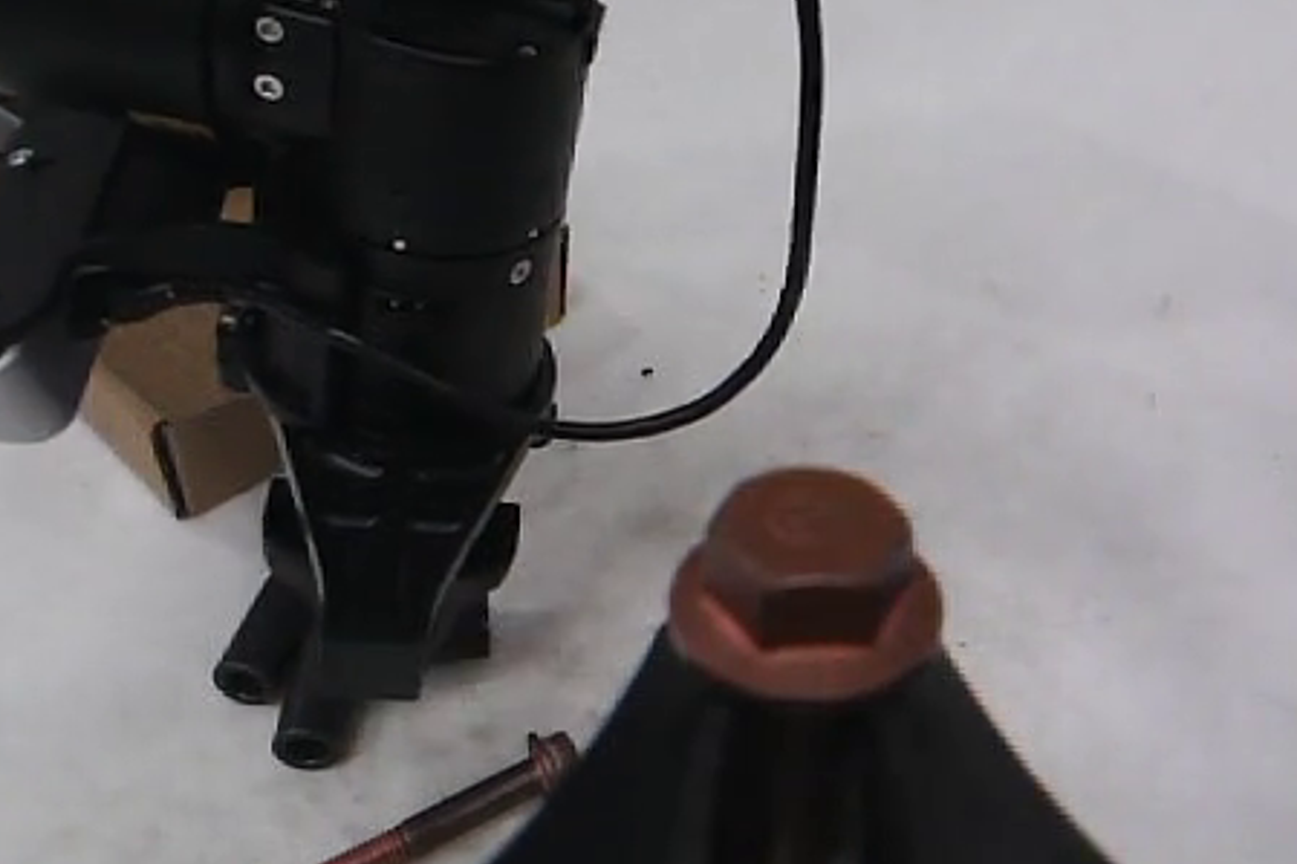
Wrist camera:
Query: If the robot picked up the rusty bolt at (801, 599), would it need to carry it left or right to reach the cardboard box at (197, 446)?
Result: left
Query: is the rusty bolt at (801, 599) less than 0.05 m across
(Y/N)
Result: Y
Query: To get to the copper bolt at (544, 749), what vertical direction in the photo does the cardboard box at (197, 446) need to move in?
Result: down
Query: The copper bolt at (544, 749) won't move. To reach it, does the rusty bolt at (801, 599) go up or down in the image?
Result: down
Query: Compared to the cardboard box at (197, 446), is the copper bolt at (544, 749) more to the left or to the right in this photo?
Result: right
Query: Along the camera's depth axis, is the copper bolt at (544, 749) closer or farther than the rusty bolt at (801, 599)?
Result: farther
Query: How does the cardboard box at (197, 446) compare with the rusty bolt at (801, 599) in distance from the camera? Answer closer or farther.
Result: farther
